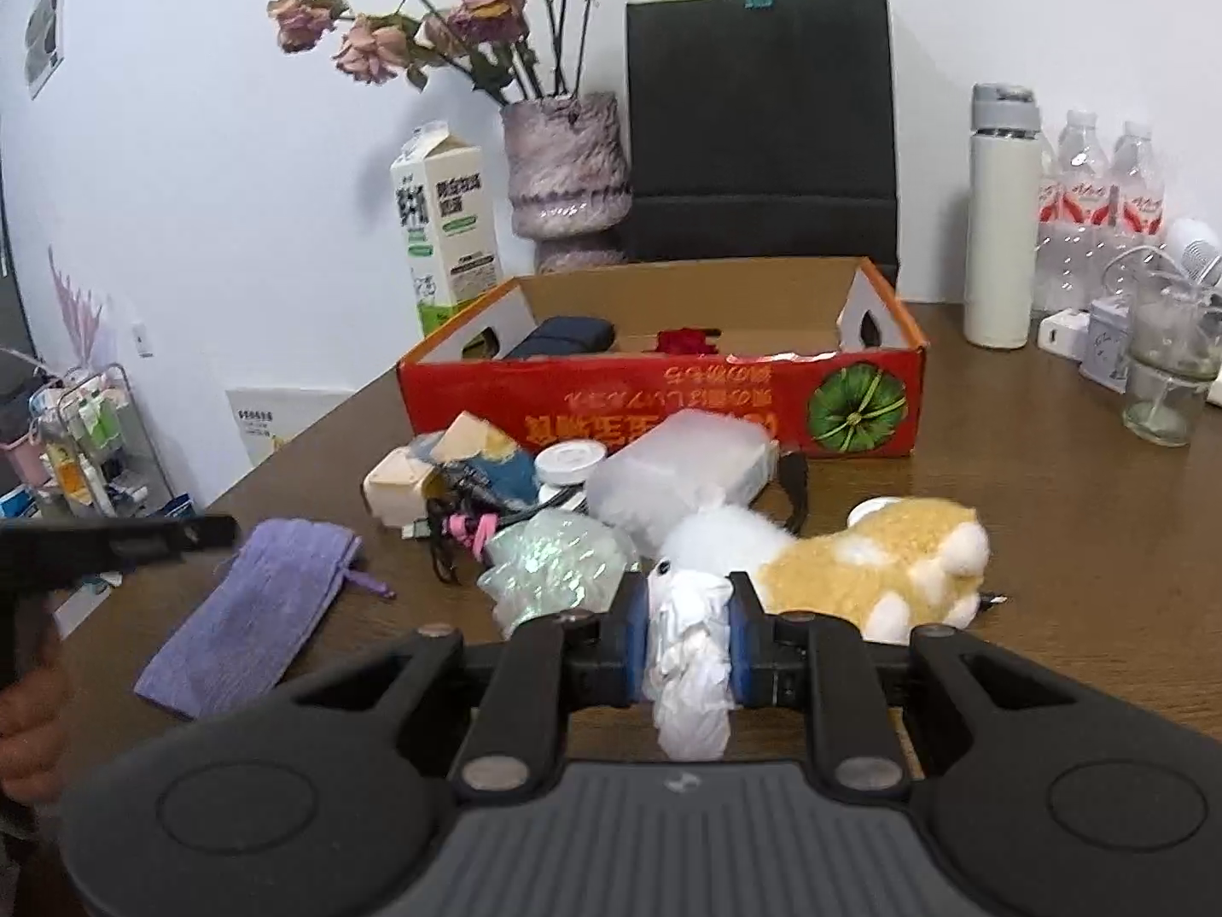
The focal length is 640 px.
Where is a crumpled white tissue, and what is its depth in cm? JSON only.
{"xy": [688, 662], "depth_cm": 10.9}
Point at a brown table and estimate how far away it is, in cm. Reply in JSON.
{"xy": [1110, 590], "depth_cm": 24.7}
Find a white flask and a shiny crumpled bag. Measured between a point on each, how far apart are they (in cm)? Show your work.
White flask: at (1001, 223), depth ≈ 46.8 cm
Shiny crumpled bag: at (555, 564), depth ≈ 23.5 cm
Difference in the image plane ≈ 38.9 cm
Depth difference = 46.8 − 23.5 = 23.3 cm
Distance = √(difference in the image plane² + depth difference²) = √(38.9² + 23.3²) = 45.3 cm
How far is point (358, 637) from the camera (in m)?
0.261
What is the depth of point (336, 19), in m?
0.484
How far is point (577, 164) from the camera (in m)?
0.574
